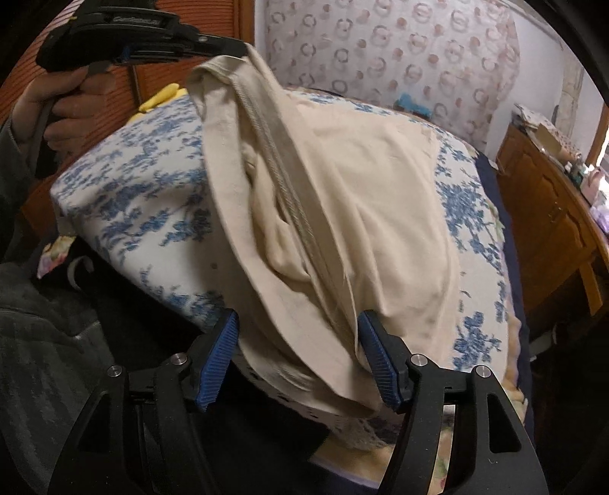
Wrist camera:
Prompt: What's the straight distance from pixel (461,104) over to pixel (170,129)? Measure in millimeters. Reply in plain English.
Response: It comes to 2170 millimeters.

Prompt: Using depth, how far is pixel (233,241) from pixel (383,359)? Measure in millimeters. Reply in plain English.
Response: Somewhere around 80 millimeters.

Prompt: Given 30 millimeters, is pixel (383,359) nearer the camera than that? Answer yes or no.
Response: No.

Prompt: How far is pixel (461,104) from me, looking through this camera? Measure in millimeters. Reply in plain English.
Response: It's 1329 millimeters away.

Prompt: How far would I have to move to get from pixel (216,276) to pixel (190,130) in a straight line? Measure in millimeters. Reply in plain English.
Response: Roughly 283 millimeters.

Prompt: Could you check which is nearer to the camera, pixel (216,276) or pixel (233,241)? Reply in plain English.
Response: It looks like pixel (233,241) is nearer.

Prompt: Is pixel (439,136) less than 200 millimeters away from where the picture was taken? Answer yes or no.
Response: No.

